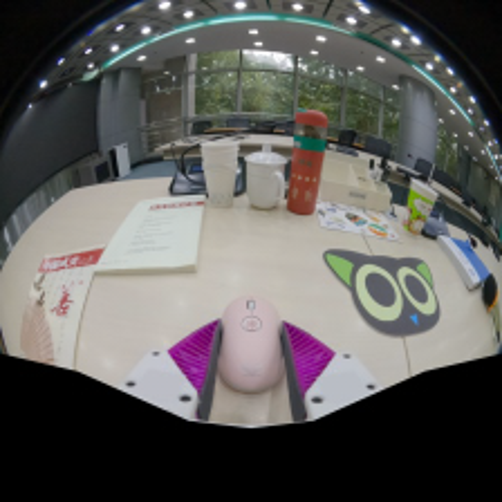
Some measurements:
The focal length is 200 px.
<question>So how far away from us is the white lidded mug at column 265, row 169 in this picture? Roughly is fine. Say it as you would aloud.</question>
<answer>Thirty-five centimetres</answer>
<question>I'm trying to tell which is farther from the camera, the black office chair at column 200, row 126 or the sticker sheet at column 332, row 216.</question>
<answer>The black office chair</answer>
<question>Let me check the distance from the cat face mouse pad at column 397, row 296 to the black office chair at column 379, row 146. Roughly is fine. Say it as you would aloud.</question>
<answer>Three hundred twenty-three centimetres</answer>
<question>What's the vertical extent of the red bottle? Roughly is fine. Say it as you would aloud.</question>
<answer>Twenty-one centimetres</answer>
